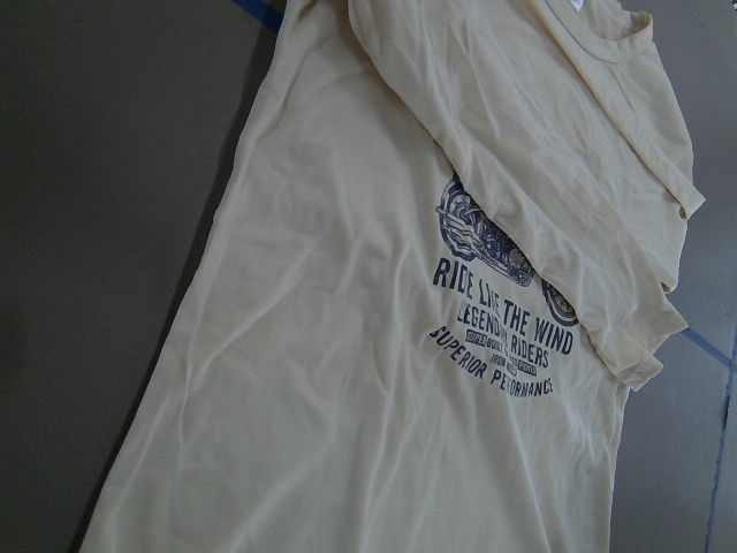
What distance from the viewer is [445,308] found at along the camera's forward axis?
0.313 metres

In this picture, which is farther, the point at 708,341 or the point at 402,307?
the point at 708,341

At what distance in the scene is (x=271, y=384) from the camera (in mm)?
252

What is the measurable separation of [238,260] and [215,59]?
9.0 cm

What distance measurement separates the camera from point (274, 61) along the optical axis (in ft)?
0.829

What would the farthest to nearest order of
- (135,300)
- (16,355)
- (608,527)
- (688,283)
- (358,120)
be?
(688,283), (608,527), (358,120), (135,300), (16,355)

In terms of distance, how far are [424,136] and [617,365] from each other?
0.855 ft

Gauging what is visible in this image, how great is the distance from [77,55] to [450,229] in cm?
20.5

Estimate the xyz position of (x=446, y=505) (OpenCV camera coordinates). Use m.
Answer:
(0.047, 0.137, 0.324)

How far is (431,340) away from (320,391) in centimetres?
7.6

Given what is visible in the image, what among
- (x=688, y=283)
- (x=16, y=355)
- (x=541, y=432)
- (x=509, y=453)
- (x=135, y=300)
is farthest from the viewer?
(x=688, y=283)

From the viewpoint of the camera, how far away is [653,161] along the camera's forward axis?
477 millimetres

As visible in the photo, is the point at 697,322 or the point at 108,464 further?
the point at 697,322

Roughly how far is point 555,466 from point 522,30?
31.2 centimetres

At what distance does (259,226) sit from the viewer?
247 mm

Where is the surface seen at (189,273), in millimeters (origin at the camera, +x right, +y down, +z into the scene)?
(-77, -3, 230)

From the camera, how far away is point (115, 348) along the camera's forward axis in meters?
0.211

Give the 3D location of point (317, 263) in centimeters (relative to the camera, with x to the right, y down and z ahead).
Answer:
(-2.6, -0.8, 26.5)

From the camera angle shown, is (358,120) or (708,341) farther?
(708,341)

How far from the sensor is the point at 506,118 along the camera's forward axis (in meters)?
0.353

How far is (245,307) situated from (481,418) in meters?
0.176

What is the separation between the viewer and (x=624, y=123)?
447 mm

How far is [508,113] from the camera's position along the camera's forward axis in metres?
0.353
